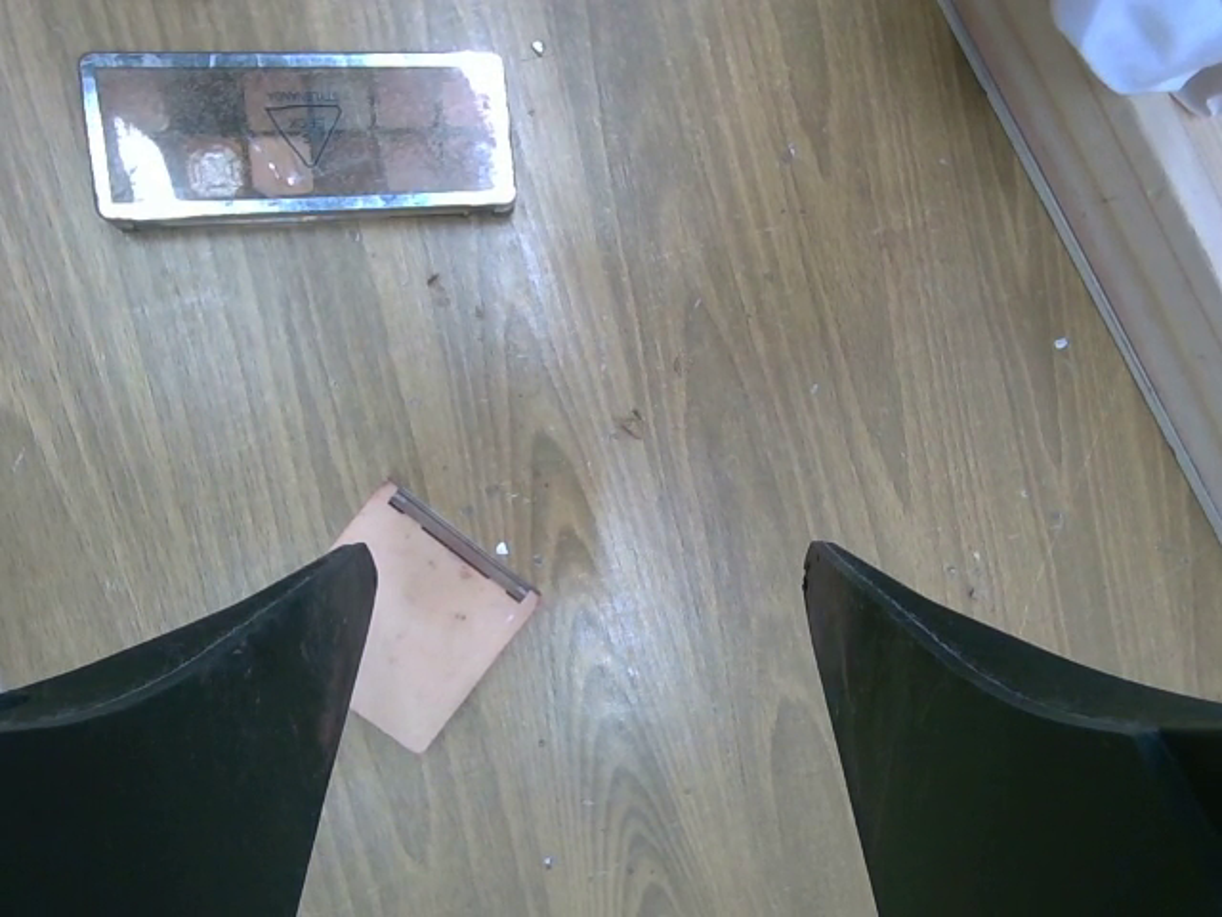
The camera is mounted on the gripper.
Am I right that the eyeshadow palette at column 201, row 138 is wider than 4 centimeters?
Yes.
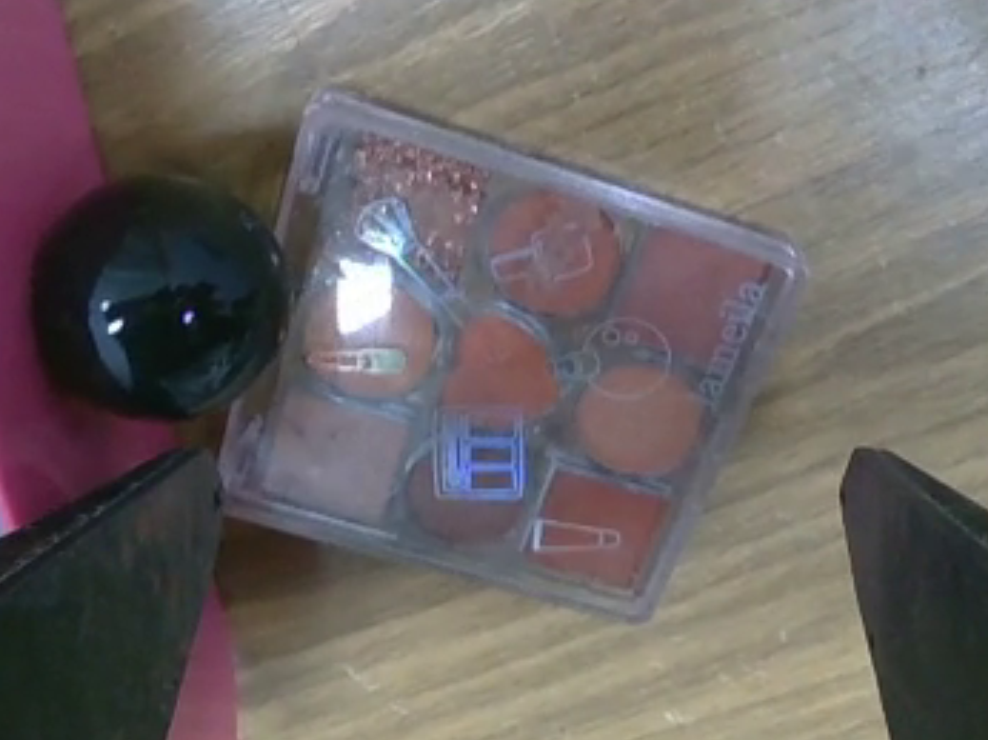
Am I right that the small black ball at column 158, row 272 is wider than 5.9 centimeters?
No.
